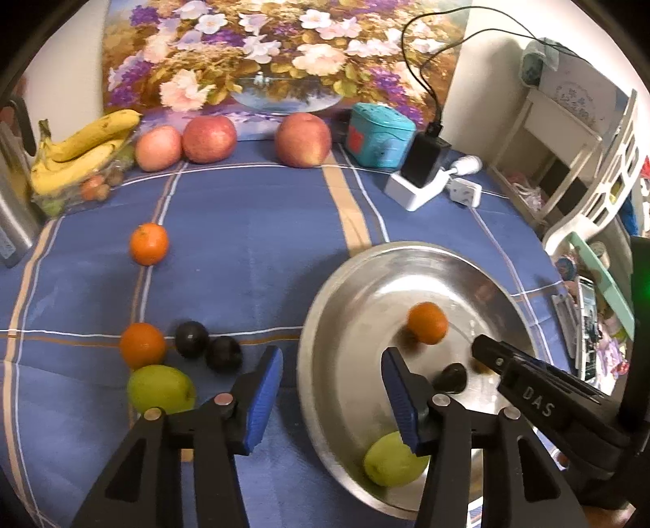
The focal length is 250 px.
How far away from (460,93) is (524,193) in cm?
27.7

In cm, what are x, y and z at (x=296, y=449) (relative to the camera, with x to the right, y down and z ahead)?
(-2.2, 10.9, 14.0)

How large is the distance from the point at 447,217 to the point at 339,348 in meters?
0.247

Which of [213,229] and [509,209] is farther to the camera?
[509,209]

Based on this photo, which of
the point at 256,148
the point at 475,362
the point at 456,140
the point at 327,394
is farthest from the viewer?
the point at 456,140

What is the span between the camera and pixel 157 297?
17.5 centimetres

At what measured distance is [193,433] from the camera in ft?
0.198

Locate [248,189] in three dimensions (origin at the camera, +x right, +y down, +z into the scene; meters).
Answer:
(-0.091, -0.109, 0.258)

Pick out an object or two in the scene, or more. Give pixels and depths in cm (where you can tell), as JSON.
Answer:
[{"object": "flower painting", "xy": [264, 53]}, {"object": "green fruit", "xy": [160, 388], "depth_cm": 11.4}, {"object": "teal box", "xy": [382, 135], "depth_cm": 28.7}, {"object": "steel bowl", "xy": [357, 293], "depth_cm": 19.9}, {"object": "metal can", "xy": [12, 219]}, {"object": "power strip", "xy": [410, 192], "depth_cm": 28.1}]

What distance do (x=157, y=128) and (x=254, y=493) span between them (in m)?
0.409

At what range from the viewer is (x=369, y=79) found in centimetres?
28.5

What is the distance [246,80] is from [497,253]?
437 mm

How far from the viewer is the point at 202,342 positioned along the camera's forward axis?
15.2 cm

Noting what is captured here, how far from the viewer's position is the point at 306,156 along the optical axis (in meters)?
0.277

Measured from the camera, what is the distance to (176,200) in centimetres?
23.1

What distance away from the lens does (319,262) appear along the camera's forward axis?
22.1 centimetres

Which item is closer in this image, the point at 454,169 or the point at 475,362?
the point at 475,362

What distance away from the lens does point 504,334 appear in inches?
8.22
